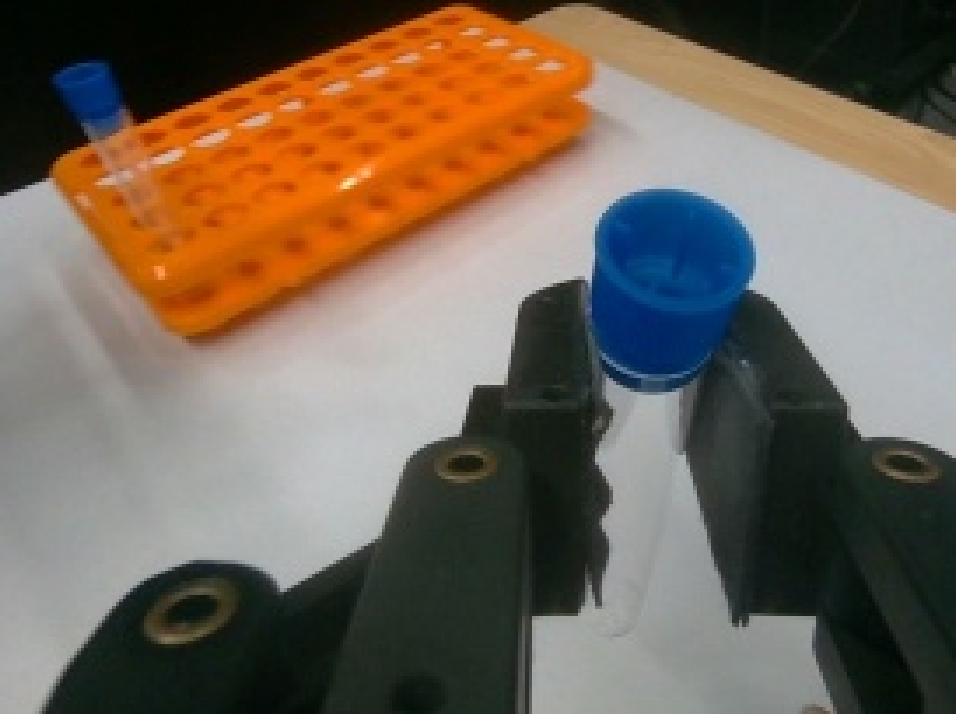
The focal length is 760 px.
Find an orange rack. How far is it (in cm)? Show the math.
Position in the image: (306, 162)
Endpoints: (109, 253), (588, 66)
Size in the image = √((588 − 109)² + (253 − 66)²) = 514 px
Actual size ≈ 23.7 cm
Distance = focal length × actual size / size in the image = 760 × 23.7 / 514 = 35.0 cm
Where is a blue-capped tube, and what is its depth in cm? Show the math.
Position in the image: (85, 85)
Endpoints: (74, 63), (162, 238)
Size in the image = √((162 − 74)² + (238 − 63)²) = 196 px
Actual size ≈ 6.9 cm
Distance = focal length × actual size / size in the image = 760 × 6.9 / 196 = 26.8 cm
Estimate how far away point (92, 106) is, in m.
0.254
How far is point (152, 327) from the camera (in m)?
0.336
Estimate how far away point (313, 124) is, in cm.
37.3
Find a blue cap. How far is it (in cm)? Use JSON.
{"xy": [674, 267], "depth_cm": 7.2}
